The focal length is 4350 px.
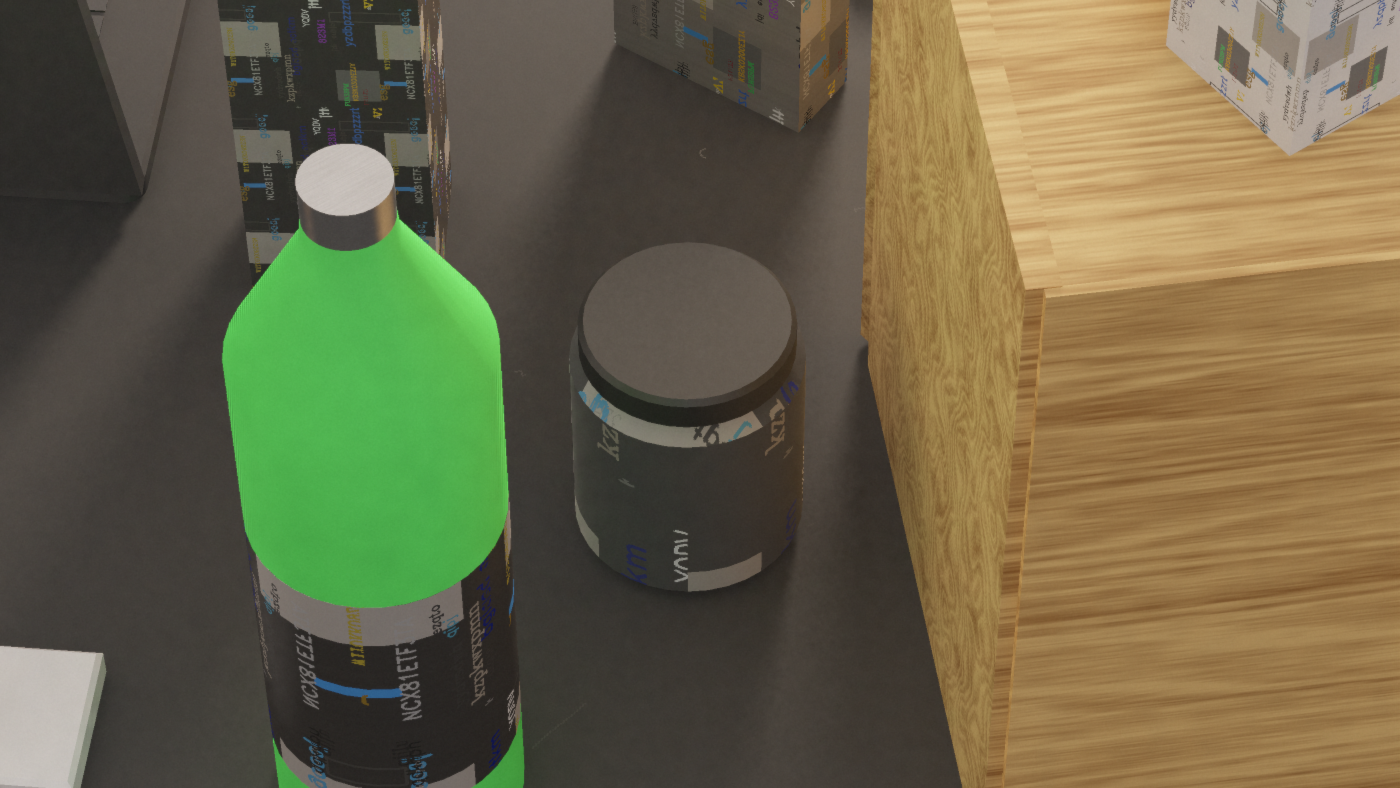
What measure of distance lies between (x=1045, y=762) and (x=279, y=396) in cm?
30.8

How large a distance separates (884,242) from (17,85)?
0.337 m

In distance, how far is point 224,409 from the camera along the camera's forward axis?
1.669 metres

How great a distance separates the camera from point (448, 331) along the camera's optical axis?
53.33 inches

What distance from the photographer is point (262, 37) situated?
1595mm

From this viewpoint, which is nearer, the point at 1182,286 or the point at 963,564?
the point at 1182,286

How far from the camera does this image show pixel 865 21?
5.919ft

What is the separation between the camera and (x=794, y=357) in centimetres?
155.5

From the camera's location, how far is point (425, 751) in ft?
4.839

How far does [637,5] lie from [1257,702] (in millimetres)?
449

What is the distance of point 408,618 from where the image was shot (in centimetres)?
141.7

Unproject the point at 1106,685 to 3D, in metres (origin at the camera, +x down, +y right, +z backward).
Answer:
(0.098, 0.136, -1.455)

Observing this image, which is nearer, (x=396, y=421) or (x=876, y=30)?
(x=396, y=421)

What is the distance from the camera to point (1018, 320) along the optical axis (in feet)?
4.330

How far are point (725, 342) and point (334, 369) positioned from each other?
238 mm

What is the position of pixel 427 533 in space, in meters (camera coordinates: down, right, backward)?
(0.045, -0.087, -1.389)

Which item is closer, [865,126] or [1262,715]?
[1262,715]
